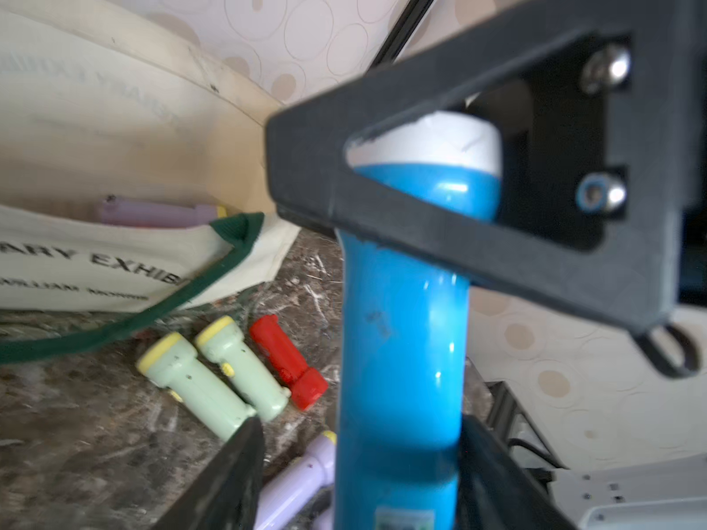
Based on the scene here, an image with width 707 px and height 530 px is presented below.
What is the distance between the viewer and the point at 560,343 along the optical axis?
0.610 m

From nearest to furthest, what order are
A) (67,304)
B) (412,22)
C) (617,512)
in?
1. (67,304)
2. (617,512)
3. (412,22)

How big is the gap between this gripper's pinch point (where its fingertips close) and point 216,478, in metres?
0.042

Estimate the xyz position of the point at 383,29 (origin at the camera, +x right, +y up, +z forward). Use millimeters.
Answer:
(65, 478, 641)

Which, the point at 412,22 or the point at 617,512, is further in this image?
the point at 412,22

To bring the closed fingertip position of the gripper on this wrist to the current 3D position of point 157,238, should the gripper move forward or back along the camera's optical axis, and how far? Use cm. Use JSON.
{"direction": "forward", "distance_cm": 7.4}

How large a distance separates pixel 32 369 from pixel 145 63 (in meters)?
0.274

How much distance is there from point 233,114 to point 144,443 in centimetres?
31.0

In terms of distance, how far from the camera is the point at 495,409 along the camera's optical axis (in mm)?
620

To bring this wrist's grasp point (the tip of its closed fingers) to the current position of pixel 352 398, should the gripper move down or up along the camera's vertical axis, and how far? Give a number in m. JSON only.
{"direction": "up", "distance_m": 0.019}

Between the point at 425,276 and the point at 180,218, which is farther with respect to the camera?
the point at 180,218

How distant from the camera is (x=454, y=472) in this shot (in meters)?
0.079

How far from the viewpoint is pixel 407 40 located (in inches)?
25.97

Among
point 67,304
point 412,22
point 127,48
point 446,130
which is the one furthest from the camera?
point 412,22

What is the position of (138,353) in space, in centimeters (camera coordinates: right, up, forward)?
(-22.6, -8.8, 31.6)

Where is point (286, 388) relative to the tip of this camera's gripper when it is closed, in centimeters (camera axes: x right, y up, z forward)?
(-8.3, -9.0, 26.7)

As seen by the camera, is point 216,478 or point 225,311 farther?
point 225,311

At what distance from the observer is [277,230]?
10.47 inches

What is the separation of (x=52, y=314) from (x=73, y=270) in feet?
0.387

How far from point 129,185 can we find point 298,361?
26.7 centimetres

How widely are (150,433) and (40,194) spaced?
24.1 cm

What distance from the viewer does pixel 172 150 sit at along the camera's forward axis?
326 millimetres

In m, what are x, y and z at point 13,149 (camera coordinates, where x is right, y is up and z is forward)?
(-0.296, 0.094, 0.263)

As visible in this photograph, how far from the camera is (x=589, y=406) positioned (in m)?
0.601

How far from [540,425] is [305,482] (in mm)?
610

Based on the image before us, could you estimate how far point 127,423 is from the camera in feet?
0.927

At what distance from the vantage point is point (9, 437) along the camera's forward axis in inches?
9.39
